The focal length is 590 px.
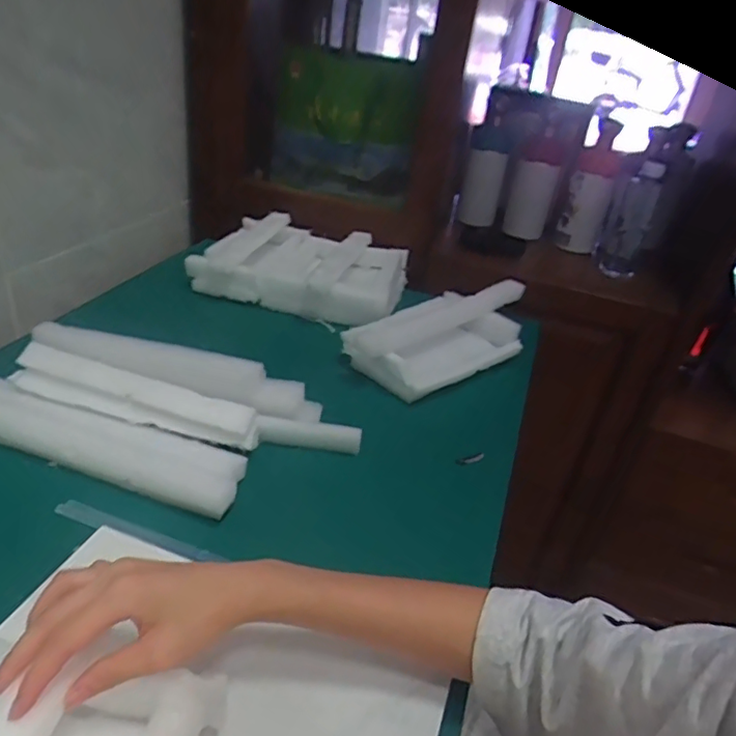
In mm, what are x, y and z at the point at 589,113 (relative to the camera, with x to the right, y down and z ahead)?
(345, -397, 923)

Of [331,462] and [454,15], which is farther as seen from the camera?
[454,15]

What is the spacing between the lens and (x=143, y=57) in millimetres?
855

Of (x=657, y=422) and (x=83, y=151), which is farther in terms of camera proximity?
(x=657, y=422)

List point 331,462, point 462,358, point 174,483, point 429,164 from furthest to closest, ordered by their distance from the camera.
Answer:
point 429,164 → point 462,358 → point 331,462 → point 174,483

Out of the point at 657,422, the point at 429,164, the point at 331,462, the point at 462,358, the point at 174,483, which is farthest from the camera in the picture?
the point at 657,422

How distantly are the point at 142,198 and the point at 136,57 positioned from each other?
20.0 centimetres

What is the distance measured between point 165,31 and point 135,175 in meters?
0.215

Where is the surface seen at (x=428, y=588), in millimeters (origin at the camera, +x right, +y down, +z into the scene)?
(39, 142, 380)

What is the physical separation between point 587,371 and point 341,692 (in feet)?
2.541

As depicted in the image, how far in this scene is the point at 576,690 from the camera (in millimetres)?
324

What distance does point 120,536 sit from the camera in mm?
479

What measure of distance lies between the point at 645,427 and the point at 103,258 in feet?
3.051

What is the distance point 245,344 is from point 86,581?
45.3 cm

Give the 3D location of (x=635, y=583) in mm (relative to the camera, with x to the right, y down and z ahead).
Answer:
(535, 430, 1182)

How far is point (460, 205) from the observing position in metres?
1.088

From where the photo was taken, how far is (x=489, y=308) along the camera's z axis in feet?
2.628

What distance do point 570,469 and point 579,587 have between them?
0.302 meters

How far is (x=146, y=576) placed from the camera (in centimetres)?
32.4

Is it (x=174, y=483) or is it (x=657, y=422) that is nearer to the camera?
(x=174, y=483)

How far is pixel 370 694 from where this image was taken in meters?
0.394

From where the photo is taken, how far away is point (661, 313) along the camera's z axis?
0.927 meters

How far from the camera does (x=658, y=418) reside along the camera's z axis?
40.16 inches
